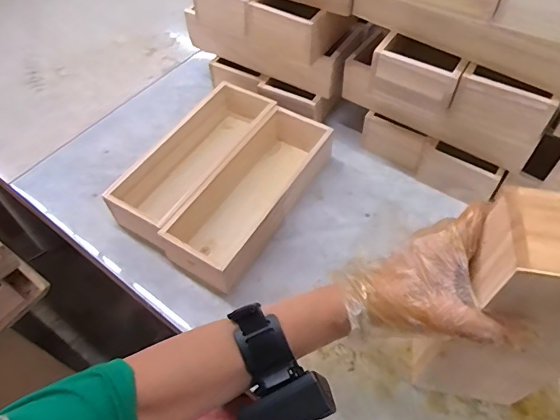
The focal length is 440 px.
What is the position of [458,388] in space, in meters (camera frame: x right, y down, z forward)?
(0.183, 0.182, 0.448)

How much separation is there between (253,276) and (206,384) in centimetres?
25.5

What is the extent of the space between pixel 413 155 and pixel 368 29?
20.0cm

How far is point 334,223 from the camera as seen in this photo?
0.612 meters

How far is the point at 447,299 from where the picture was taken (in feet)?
1.014

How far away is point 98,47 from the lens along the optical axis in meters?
0.862

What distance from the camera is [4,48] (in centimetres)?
85.3

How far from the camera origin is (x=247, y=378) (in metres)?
0.344

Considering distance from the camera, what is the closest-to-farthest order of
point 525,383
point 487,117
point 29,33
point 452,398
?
point 525,383
point 452,398
point 487,117
point 29,33

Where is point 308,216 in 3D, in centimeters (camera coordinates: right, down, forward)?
(4.0, 0.9, 61.4)

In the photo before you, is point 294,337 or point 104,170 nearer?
point 294,337

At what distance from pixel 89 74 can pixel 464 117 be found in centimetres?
66.4

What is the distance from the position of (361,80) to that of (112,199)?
14.19 inches

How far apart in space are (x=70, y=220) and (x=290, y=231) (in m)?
0.308

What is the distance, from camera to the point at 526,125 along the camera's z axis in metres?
0.489

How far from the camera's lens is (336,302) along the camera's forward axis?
33.7 centimetres

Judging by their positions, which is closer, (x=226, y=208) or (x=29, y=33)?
(x=226, y=208)

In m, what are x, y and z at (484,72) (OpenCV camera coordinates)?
(0.233, -0.157, 0.499)

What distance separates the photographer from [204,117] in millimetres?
678

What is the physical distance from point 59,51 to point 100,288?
2.559 feet

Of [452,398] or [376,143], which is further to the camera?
[376,143]

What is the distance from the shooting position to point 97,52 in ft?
2.805

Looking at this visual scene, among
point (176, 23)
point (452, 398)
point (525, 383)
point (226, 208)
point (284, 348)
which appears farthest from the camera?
point (176, 23)
